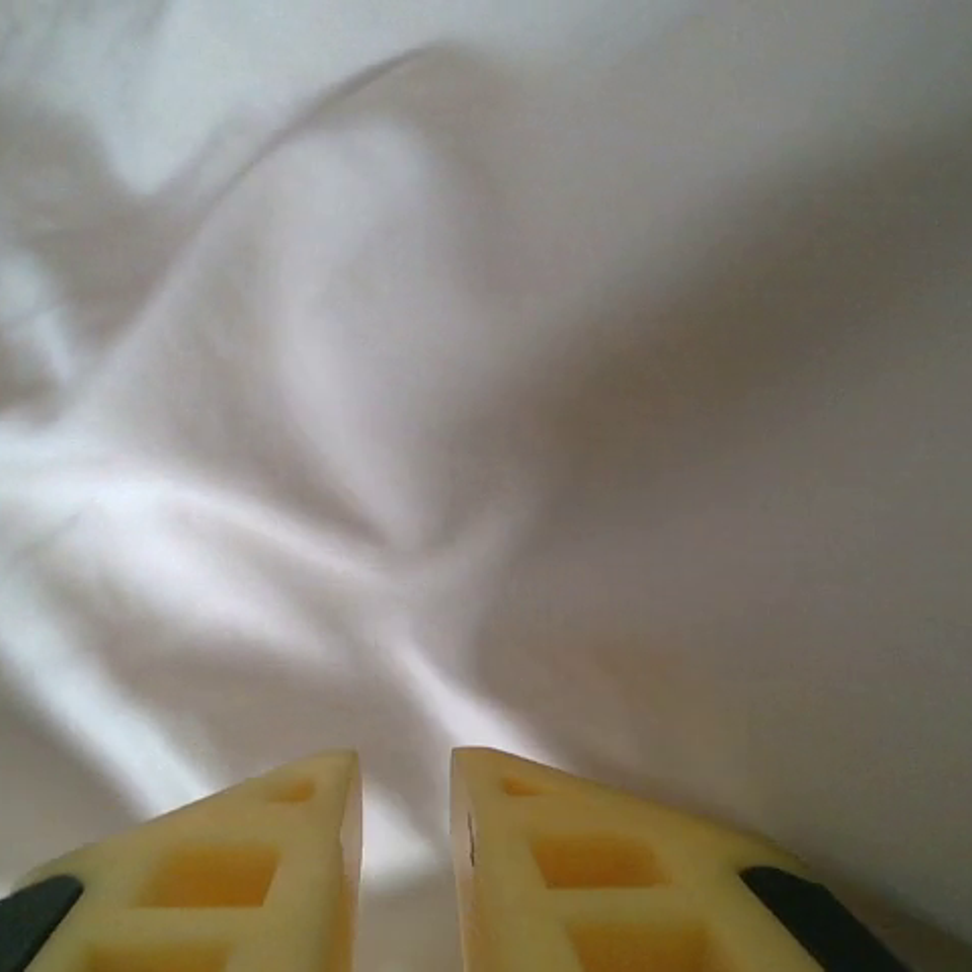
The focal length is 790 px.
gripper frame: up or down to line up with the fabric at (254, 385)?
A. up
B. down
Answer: A. up
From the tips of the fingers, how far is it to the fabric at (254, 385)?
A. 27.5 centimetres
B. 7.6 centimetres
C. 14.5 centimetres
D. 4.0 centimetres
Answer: B. 7.6 centimetres
